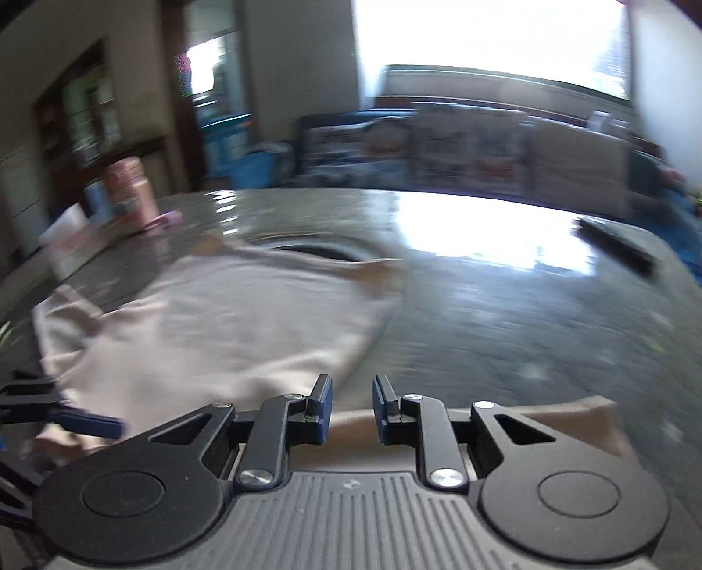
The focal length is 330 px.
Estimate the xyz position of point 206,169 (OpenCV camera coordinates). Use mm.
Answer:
(-1310, -1231, 2572)

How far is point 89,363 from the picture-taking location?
24.5cm

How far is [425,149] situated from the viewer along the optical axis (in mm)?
1554

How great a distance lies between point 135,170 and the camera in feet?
1.633

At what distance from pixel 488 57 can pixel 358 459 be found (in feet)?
9.139

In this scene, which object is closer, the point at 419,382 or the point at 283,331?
the point at 419,382

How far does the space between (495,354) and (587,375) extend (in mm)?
85

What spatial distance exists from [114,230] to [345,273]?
57.9cm

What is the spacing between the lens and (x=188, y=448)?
61 millimetres

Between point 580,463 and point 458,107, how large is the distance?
179.2 centimetres

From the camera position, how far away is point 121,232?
523 mm

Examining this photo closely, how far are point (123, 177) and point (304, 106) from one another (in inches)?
67.46

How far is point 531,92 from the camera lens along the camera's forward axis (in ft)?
5.729

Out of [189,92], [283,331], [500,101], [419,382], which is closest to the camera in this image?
[419,382]

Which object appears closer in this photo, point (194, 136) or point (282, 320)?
point (282, 320)

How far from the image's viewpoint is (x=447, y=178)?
1.546m

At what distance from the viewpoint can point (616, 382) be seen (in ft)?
0.652

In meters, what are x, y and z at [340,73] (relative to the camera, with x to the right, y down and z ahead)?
(-0.067, -1.426, 1.644)

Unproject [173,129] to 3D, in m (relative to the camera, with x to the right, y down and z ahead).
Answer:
(-1.487, -1.466, 2.145)

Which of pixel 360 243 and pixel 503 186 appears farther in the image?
pixel 503 186

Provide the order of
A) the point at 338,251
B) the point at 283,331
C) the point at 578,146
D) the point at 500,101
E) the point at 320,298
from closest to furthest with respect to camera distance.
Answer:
the point at 283,331, the point at 320,298, the point at 338,251, the point at 578,146, the point at 500,101

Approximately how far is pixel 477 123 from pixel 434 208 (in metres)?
1.299

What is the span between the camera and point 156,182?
250.6cm
